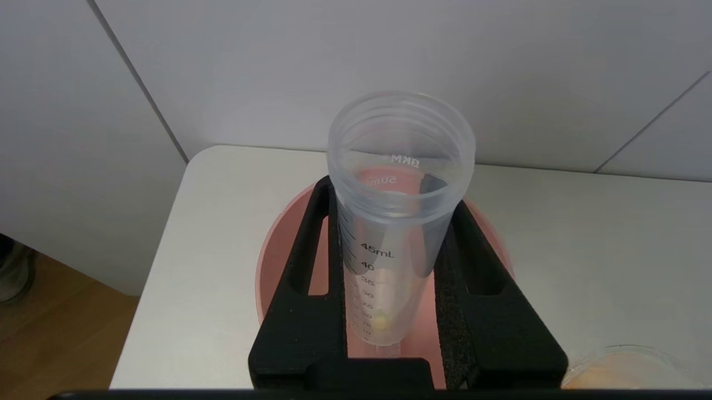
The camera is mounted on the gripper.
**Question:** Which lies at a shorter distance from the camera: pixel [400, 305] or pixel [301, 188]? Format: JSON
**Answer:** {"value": "pixel [400, 305]"}

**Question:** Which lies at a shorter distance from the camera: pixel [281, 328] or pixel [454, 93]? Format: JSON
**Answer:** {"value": "pixel [281, 328]"}

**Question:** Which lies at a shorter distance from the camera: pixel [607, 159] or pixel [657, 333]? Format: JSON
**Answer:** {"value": "pixel [657, 333]"}

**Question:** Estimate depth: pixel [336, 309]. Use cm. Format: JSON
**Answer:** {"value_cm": 7.6}

